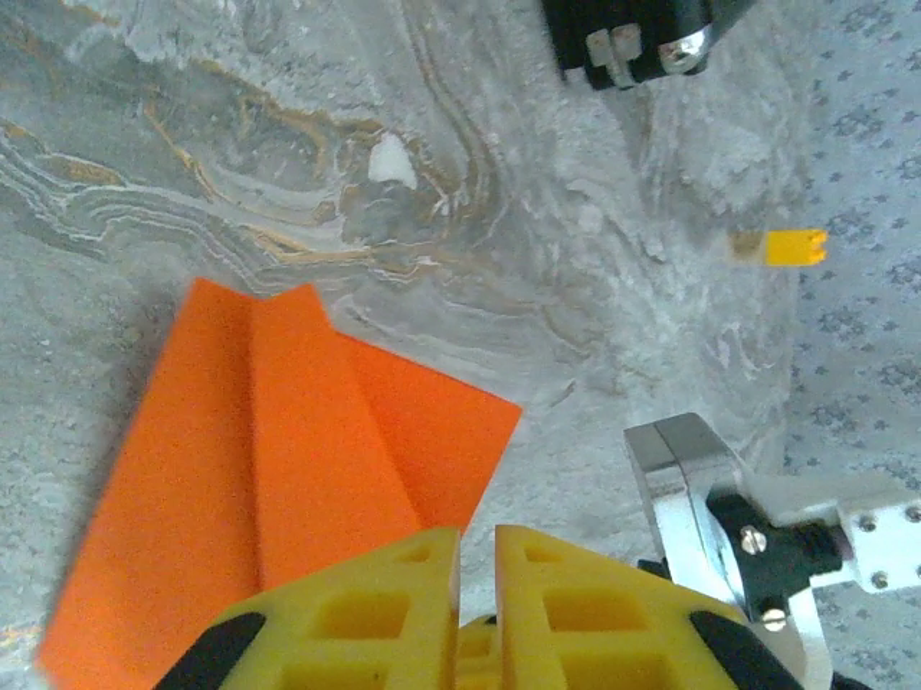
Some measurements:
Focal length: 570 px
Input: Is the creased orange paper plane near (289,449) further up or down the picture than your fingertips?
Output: up
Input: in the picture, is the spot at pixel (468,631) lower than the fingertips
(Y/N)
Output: Y
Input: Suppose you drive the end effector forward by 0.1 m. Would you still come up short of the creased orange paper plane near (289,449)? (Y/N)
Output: N
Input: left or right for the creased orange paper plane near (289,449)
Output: left
